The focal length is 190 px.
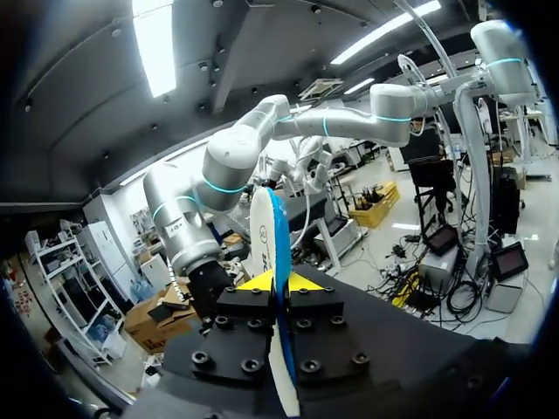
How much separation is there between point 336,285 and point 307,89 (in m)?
5.095

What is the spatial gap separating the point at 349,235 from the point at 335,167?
1.131 meters

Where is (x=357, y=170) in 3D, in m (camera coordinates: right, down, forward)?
(2.384, -1.070, 5.361)

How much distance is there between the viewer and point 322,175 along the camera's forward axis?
1.879m

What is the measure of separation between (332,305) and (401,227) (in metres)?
2.217

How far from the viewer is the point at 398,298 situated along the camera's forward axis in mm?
982

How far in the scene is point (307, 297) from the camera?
0.087 meters

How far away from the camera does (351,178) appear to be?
3.215 m

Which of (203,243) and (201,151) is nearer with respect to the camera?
(203,243)

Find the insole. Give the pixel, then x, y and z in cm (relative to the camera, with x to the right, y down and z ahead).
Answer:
(281, 240), at (0.0, 2.2, 11.4)

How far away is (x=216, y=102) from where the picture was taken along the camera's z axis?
339.0 centimetres

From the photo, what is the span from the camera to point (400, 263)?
133.2 cm

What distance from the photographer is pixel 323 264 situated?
176.5 centimetres

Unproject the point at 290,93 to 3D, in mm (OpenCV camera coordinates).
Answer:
(269, -3292, 4764)

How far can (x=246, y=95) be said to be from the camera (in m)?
4.284

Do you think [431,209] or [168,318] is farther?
[431,209]

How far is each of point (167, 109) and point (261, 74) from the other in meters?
2.307

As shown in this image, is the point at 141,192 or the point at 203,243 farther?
the point at 141,192
